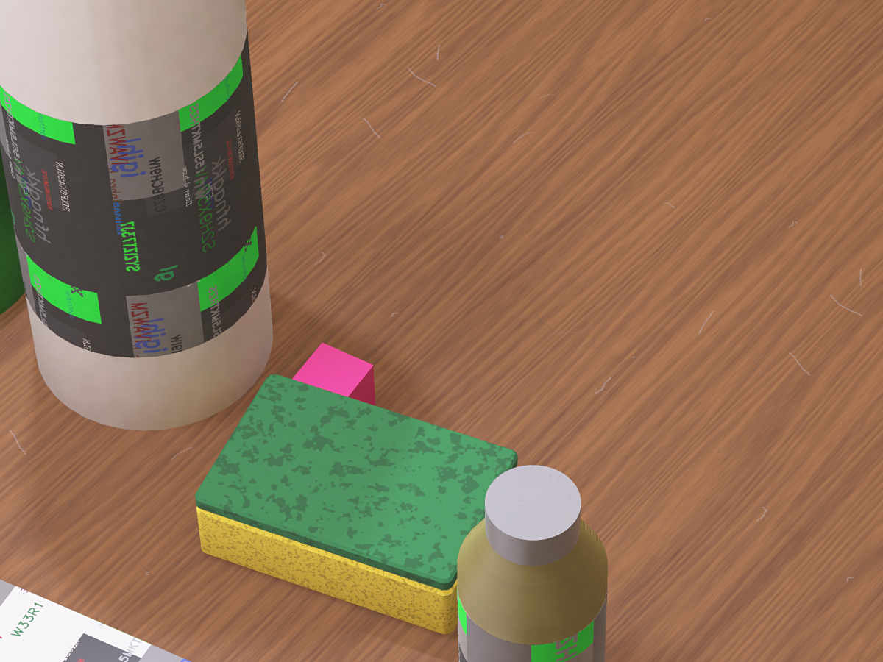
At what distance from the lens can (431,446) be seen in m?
1.095

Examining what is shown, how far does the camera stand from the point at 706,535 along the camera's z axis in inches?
43.61

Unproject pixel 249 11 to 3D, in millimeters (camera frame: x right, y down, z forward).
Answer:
(-78, -130, 1291)

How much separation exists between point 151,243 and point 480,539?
0.534ft

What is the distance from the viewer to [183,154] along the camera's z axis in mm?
1048

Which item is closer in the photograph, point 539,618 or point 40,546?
point 539,618

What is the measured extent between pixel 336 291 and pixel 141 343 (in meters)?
0.105

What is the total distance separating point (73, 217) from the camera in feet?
3.492

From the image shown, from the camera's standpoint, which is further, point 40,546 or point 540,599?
point 40,546

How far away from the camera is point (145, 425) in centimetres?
114.2

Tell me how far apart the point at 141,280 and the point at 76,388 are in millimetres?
72

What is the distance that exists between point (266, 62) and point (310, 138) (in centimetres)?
4.8

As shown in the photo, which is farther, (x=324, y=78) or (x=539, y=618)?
(x=324, y=78)

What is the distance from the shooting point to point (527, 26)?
1.282 metres

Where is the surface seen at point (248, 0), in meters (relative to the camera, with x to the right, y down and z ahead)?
(-0.079, -0.135, 1.295)

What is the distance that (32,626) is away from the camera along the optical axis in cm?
108.6

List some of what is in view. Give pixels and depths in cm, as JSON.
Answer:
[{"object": "bottle", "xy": [532, 575], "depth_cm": 98.8}]

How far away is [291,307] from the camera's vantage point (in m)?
1.183
